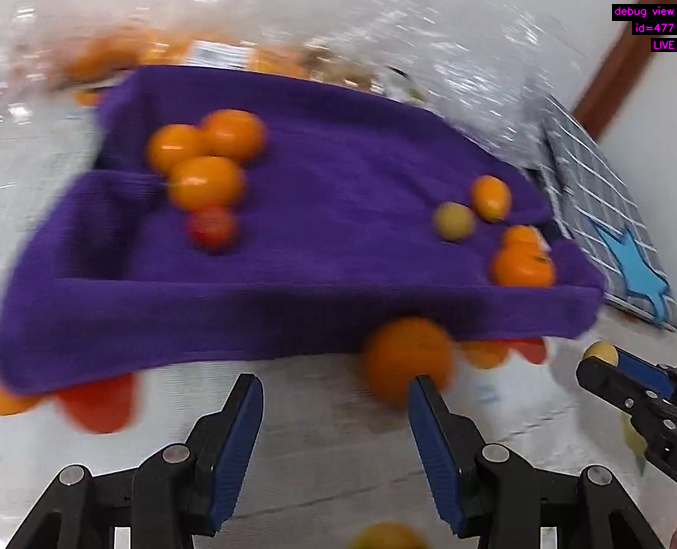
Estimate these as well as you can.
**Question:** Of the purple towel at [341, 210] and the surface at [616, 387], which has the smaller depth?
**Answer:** The surface at [616, 387]

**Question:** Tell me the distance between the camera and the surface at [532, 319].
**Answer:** Around 20.4 cm

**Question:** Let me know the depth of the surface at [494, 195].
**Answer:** Around 26.8 cm

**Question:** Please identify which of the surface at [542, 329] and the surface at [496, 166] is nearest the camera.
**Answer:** The surface at [542, 329]

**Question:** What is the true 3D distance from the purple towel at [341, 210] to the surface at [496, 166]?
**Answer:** Around 17.8 cm

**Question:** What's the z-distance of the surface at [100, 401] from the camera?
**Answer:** Around 11.3 cm

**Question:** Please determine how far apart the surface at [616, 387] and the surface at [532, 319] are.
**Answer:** Around 7.2 cm

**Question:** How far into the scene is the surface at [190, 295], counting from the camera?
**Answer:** Around 11.9 cm

